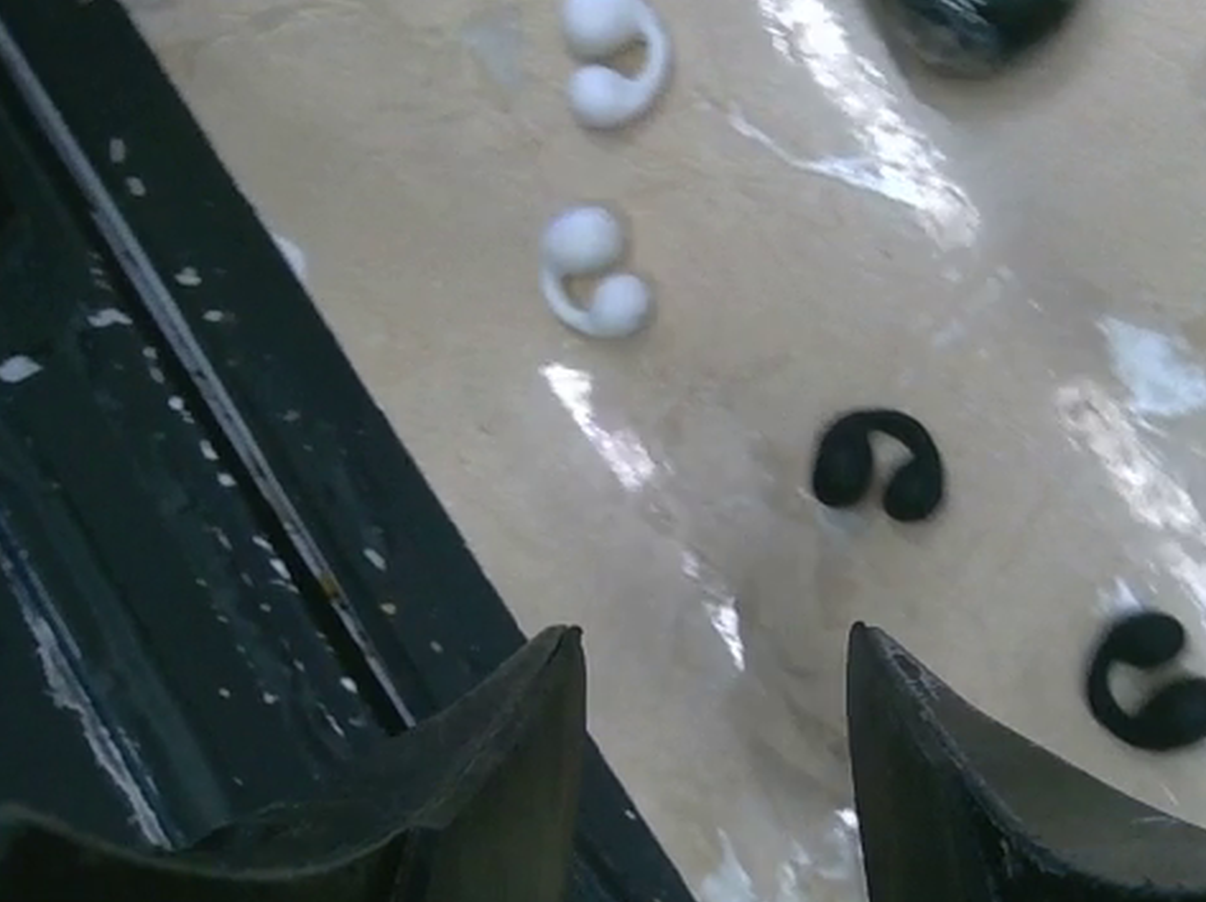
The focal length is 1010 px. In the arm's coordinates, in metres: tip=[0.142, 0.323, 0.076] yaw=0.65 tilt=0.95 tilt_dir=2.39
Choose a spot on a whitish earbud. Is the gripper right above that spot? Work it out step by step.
Whitish earbud: pixel (608, 16)
Spot straight below the gripper: (782, 630)
Gap right in the image ≈ -0.035 m
Gap up in the image ≈ 0.129 m
Image right, in the arm's axes = (cos(yaw), sin(yaw)) = (cos(0.65), sin(0.65)) = (0.796, 0.605)
Image up, in the arm's axes = (-sin(yaw), cos(yaw)) = (-0.605, 0.796)
Move = gap right × image right + gap up × image up = -0.035 × (0.796, 0.605) + 0.129 × (-0.605, 0.796) = (-0.106, 0.082) m
Target = tip + move = (0.142, 0.323) + (-0.106, 0.082) = (0.036, 0.405) m
Length of the move = √((-0.106)² + 0.082²) = 0.134 m
Lined up (within 0.02 m)? 0.134 ≥ 0.02, so no
